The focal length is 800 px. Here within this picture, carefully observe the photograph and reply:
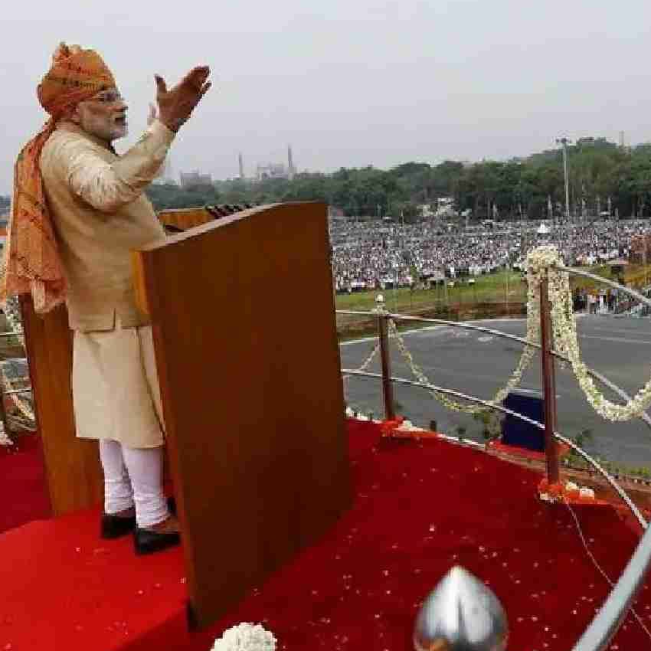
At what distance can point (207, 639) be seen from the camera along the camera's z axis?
2447mm

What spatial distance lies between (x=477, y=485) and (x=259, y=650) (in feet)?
5.48

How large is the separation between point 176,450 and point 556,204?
78.1 m

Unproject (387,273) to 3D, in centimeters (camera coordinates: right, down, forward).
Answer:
(389, -327, 4972)

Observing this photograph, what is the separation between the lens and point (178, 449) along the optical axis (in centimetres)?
240

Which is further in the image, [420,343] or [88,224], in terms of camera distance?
[420,343]

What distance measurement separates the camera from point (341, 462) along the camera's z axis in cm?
336

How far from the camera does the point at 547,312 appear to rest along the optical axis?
3169 mm

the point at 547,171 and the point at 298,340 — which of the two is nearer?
the point at 298,340

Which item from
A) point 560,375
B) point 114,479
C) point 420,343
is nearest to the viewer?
point 114,479

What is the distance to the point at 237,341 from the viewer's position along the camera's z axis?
2695 millimetres

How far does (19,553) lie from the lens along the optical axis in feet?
9.54

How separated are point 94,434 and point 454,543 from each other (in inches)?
54.7

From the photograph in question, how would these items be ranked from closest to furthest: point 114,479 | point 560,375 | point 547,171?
1. point 114,479
2. point 560,375
3. point 547,171

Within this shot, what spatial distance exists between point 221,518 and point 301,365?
747 millimetres

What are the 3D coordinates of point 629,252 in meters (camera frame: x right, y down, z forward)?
(17.90, -4.31, 46.96)

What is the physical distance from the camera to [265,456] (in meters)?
2.82

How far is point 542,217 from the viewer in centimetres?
7664

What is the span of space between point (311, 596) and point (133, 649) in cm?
63

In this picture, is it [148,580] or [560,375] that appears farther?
[560,375]

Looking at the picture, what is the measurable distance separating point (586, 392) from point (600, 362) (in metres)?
18.7

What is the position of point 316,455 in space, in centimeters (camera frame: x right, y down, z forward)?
(-3, 51, 315)

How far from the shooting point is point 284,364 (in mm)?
2982
